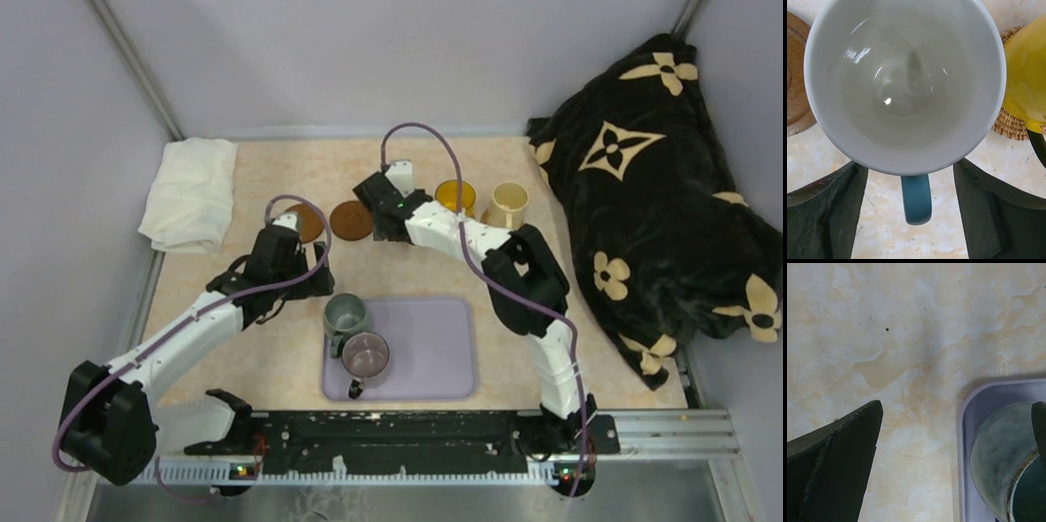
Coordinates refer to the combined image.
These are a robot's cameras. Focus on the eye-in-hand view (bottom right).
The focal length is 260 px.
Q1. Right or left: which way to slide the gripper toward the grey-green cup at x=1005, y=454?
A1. Right

